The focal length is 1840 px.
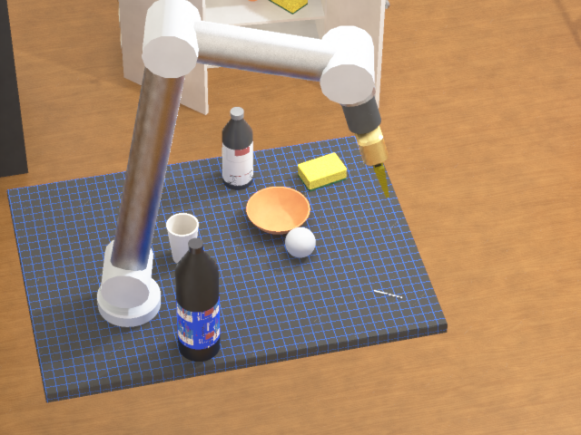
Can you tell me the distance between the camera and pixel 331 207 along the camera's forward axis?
13.642ft

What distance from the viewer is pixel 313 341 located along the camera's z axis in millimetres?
3879

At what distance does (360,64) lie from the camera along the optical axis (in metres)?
3.442

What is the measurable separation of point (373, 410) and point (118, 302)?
1289mm

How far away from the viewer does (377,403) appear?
16.312 feet

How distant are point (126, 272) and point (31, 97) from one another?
2136 millimetres

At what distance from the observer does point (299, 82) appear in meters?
5.894

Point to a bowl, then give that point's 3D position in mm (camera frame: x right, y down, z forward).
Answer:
[278, 209], at (-28, -17, 4146)

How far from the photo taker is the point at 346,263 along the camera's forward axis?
13.248 feet

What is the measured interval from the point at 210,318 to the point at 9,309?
1.576 m

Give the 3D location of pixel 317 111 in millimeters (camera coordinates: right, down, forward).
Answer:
(84, -336, 5798)

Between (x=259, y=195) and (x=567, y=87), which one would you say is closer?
(x=259, y=195)

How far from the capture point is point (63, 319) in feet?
12.839

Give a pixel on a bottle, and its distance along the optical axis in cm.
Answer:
(237, 151), 410.9 cm

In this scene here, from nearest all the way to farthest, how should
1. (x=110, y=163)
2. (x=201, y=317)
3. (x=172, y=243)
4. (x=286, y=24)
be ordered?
1. (x=201, y=317)
2. (x=172, y=243)
3. (x=110, y=163)
4. (x=286, y=24)

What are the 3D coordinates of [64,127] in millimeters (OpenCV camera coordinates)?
(-705, -281, 5731)

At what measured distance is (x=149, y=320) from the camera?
390.7cm

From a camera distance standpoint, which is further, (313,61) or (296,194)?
(296,194)

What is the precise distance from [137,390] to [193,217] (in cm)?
112.9
